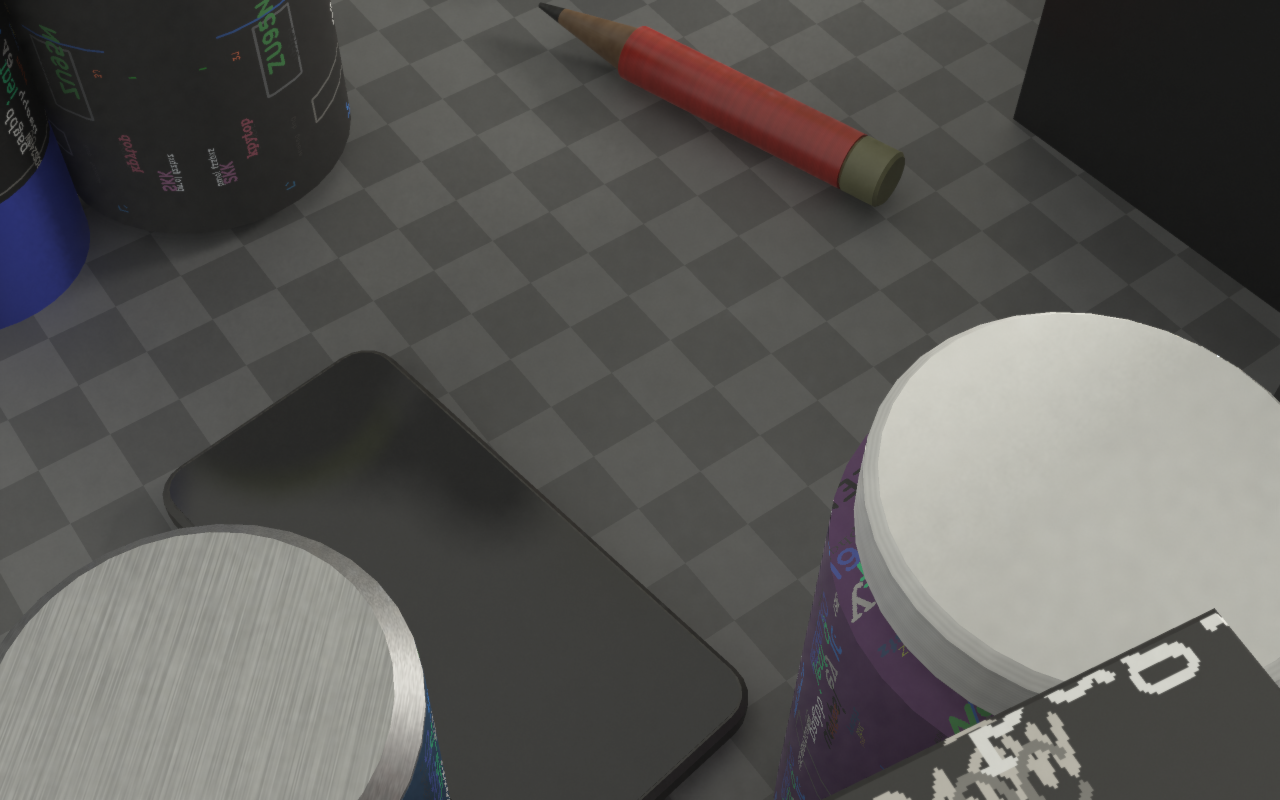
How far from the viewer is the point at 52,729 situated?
0.721 feet

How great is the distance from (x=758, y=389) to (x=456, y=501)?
0.284 feet

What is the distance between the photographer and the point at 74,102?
0.401 m

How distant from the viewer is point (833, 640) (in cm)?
25.2

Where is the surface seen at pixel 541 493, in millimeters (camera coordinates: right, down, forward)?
(-24, 23, 383)

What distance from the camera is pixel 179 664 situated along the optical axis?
0.226 m

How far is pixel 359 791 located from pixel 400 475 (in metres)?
0.173

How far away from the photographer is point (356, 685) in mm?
225

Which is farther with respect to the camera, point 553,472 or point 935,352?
point 553,472

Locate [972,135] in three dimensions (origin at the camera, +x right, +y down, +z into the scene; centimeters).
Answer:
(10.0, -7.9, 47.0)

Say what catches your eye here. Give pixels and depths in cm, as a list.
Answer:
- marker (742, 106): 45.5 cm
- phone (478, 590): 36.4 cm

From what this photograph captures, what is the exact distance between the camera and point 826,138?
0.445m

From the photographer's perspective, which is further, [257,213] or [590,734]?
[257,213]

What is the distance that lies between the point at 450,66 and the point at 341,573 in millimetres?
281

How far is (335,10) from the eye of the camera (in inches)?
19.70

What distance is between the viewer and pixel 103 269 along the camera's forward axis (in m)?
0.433

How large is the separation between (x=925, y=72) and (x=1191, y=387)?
261mm

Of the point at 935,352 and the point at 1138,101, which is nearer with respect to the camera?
the point at 935,352
